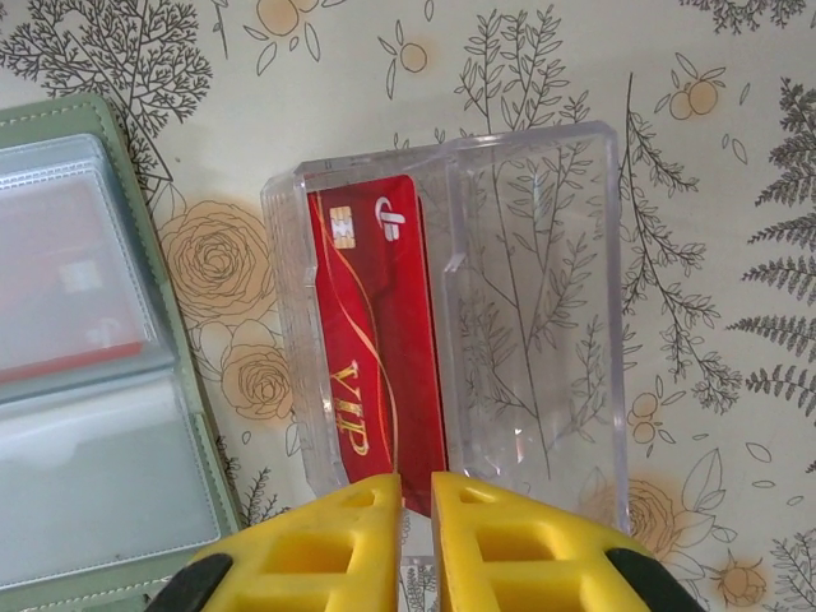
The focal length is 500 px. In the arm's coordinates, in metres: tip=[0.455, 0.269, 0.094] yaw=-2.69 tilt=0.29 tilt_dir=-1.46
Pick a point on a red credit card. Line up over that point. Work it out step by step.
Red credit card: pixel (366, 223)
Where the gripper would land: (402, 421)
Error right in the image ≈ -0.007 m
Error up in the image ≈ 0.050 m
Image right, in the arm's axes = (cos(yaw), sin(yaw)) = (cos(-2.69), sin(-2.69)) = (-0.900, -0.436)
Image up, in the arm's axes = (-sin(yaw), cos(yaw)) = (0.436, -0.900)
Move = error right × image right + error up × image up = -0.007 × (-0.900, -0.436) + 0.050 × (0.436, -0.900) = (0.028, -0.042) m
Target = tip + move = (0.455, 0.269) + (0.028, -0.042) = (0.483, 0.227) m
Length of the move = √(0.028² + (-0.042)²) = 0.050 m
Lined up before the move (within 0.02 m)? 0.050 ≥ 0.02, so no
